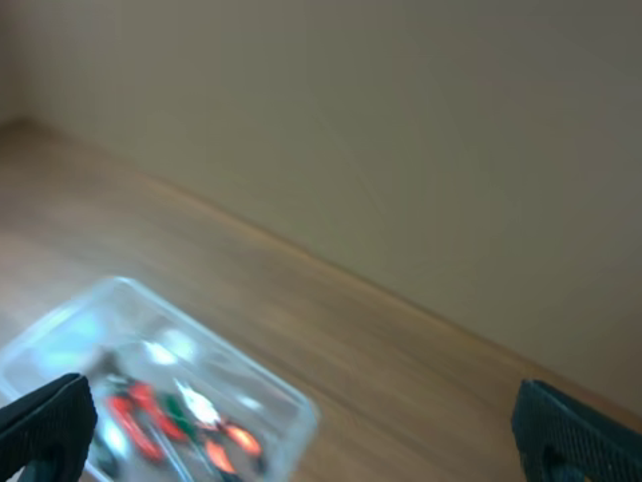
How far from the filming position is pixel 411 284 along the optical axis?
729 mm

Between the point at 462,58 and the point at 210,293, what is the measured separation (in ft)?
1.589

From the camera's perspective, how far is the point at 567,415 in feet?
0.257

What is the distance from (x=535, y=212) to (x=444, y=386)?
0.278 metres

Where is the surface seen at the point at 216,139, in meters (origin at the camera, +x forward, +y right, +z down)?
(0.742, -0.182, -0.174)

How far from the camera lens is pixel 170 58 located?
27.05 inches

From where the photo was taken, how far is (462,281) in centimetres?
68.0

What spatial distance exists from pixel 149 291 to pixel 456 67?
1.755 ft

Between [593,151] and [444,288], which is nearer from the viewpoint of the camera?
[593,151]

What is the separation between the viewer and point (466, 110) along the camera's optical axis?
1.755 feet

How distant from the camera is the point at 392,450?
0.559 meters

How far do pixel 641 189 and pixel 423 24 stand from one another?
30.9 cm

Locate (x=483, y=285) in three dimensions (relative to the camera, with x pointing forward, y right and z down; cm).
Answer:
(66.8, 24.5, 6.8)

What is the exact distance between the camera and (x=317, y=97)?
61.3cm

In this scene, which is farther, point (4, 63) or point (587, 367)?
point (4, 63)

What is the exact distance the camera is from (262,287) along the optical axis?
718mm

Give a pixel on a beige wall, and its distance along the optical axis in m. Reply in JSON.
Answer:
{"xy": [413, 134], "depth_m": 0.582}

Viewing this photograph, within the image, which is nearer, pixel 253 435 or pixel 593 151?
pixel 593 151
